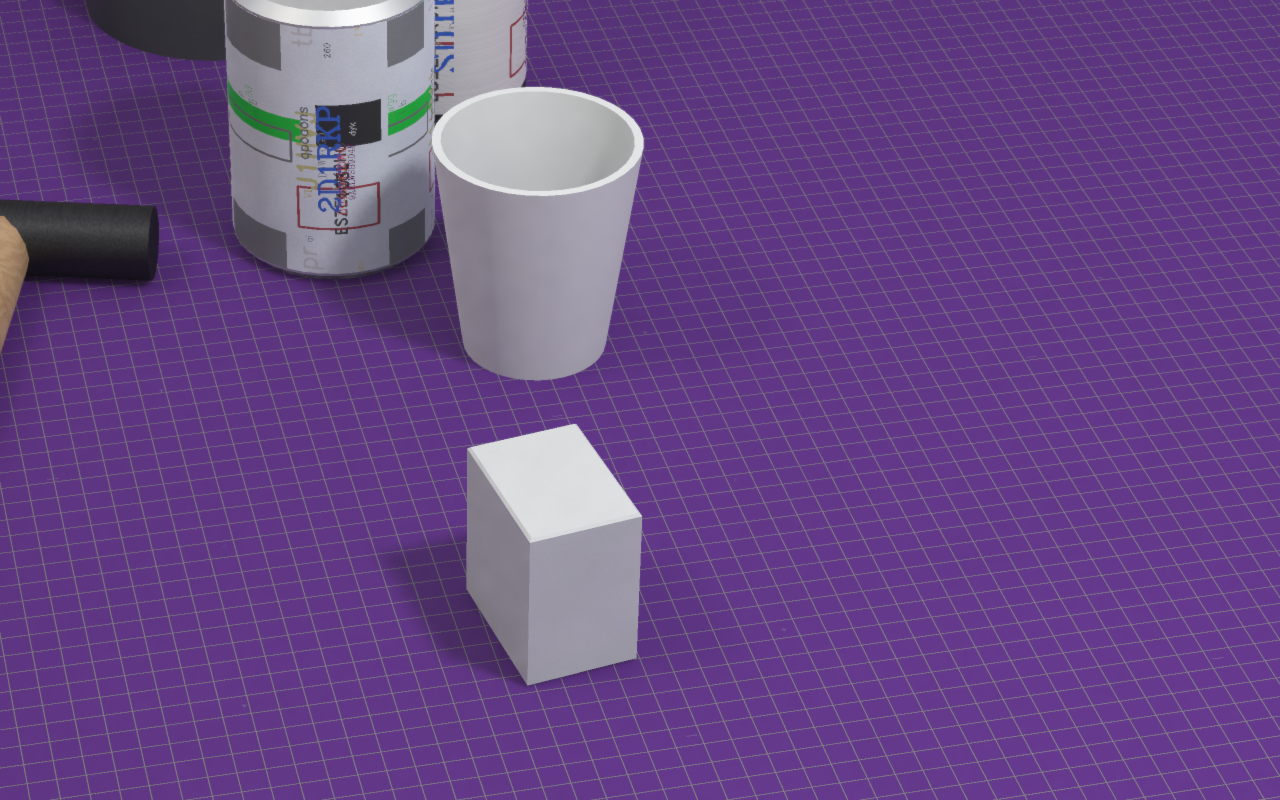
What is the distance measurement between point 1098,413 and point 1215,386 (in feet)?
0.154

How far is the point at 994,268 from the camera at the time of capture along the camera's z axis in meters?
1.298

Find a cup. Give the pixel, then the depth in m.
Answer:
[536,241], 1.187 m

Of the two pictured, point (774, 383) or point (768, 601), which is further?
point (774, 383)

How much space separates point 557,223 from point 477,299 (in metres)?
0.049

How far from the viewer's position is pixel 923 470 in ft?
3.915

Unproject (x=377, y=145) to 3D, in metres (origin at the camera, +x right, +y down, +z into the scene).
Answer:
(-0.093, -0.090, 1.247)

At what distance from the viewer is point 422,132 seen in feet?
4.142

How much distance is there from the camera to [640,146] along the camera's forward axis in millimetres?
1202

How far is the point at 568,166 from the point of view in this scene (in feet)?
4.072

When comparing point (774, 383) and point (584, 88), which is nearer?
point (774, 383)

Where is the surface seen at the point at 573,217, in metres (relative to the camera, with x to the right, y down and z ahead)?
(-0.022, -0.061, 1.183)

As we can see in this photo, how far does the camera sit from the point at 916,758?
1.071 metres

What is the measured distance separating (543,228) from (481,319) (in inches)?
2.04

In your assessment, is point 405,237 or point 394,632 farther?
point 405,237

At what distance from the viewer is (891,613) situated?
1.129 meters

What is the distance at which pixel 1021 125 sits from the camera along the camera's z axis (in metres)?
1.384

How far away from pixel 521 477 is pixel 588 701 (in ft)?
0.236
